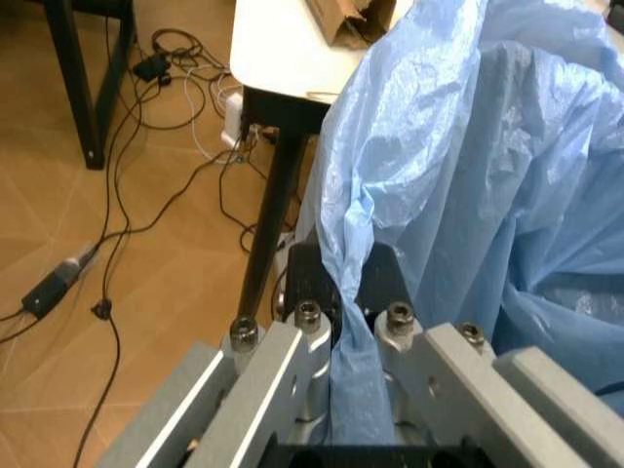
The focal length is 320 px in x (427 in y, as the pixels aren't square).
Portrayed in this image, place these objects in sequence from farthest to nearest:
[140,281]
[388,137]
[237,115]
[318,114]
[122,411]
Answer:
[237,115] > [140,281] > [122,411] > [318,114] > [388,137]

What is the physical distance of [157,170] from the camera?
47.77 inches

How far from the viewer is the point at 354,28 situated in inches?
17.89

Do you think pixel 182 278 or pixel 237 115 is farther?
pixel 237 115

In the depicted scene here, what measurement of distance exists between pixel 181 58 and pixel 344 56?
56.87 inches

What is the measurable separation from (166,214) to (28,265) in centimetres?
40.0

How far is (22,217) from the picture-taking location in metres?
1.001

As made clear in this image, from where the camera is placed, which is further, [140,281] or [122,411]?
[140,281]

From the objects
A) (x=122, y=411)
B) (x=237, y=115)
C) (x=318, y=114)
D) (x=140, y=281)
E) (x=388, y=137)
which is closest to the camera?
(x=388, y=137)

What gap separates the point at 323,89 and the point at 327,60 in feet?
0.177

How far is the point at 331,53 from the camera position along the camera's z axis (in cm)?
42.5

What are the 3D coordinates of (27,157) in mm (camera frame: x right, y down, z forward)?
(-1006, -214, 1112)

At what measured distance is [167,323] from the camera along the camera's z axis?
94.8 centimetres

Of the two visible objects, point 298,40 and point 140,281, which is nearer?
point 298,40

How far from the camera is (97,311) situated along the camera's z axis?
919 mm

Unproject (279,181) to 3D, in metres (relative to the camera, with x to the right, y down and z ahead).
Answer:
(-0.050, -0.068, 0.513)

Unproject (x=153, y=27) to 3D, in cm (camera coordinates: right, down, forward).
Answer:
(-83.4, -83.8, 166.4)

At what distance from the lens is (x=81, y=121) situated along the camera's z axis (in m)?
1.030

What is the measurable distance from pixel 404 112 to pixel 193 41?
72.48 inches

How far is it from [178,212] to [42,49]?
949mm

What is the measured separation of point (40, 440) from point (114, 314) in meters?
0.269

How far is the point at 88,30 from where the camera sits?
150.7cm

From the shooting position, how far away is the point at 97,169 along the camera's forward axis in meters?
1.152
